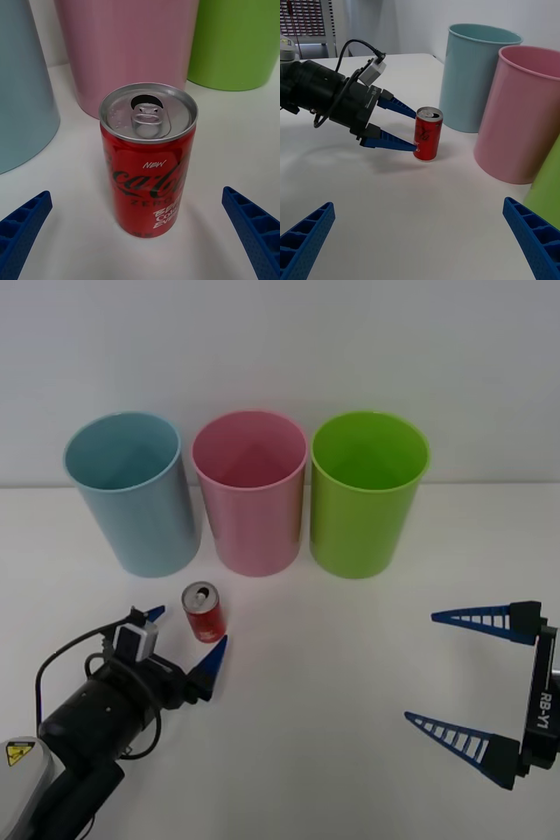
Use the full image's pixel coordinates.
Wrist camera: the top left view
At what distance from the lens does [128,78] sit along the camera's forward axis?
228 mm

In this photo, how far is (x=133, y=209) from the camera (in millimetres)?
142

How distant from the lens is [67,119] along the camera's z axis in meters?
0.280

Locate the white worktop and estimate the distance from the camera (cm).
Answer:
(233, 135), 25.3 cm

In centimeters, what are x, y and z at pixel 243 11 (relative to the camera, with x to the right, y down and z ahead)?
(11.5, -14.3, 24.7)

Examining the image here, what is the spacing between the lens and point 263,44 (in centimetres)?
27.1

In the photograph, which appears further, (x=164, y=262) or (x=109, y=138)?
(x=164, y=262)

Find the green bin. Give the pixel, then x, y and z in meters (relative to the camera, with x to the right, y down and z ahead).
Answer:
(239, 12), at (0.111, -0.143, 0.249)

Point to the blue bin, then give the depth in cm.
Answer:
[20, 66], 18.3 cm

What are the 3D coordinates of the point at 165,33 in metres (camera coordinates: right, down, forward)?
(0.023, -0.097, 0.202)

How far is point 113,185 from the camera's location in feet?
0.454

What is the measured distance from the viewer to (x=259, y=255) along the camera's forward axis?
0.099 m

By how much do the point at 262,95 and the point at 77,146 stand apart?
0.831 ft

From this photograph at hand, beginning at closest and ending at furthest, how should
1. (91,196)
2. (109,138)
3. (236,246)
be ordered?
(109,138)
(236,246)
(91,196)

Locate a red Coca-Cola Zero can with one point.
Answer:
(148,160)

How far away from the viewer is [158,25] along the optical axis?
196 mm

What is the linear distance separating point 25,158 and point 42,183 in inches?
1.34

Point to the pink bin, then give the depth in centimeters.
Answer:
(122, 18), 18.7 centimeters

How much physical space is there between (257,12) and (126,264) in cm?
27.8

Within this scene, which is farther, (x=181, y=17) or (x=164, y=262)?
(x=181, y=17)

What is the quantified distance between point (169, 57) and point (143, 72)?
0.096ft

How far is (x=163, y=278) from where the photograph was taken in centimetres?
14.9
